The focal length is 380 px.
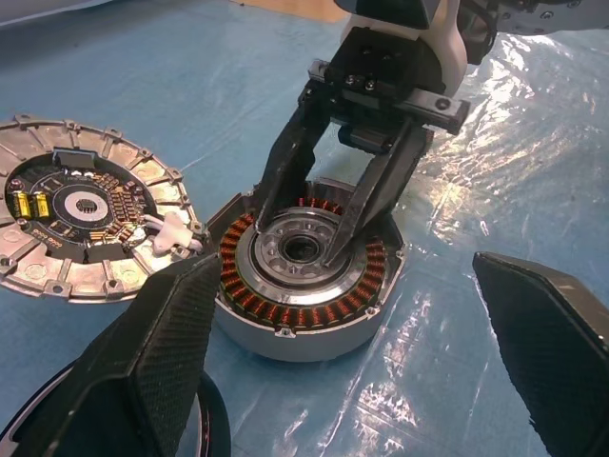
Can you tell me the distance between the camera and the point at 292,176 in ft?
0.62

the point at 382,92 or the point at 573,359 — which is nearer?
the point at 573,359

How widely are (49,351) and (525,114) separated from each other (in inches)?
15.71

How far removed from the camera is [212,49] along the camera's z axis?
1.482 ft

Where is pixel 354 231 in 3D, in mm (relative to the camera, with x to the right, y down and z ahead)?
(21, 0, 165)

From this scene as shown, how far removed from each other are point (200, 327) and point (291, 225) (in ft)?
0.33

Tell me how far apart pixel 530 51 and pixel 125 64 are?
0.48 metres

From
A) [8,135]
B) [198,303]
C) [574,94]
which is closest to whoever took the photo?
[198,303]

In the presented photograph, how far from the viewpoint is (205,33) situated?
49.1cm

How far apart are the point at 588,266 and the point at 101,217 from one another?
258mm

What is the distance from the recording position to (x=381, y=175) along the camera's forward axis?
16.3 cm

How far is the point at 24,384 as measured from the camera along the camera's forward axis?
16.8 centimetres

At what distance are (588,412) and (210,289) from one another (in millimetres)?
80

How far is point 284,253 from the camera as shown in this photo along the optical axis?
0.17 meters

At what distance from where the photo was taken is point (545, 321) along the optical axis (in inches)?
2.81

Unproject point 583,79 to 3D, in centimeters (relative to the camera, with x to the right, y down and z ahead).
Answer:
(29.5, -16.2, 39.6)

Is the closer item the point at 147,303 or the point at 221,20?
the point at 147,303

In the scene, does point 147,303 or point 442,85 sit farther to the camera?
point 442,85

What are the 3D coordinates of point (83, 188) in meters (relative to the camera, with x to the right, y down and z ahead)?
(-0.091, -0.017, 0.150)

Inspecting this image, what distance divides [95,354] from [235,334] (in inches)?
4.11

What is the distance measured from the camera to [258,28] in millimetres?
508

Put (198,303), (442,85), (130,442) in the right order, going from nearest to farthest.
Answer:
(130,442), (198,303), (442,85)

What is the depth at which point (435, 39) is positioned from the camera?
0.508 feet
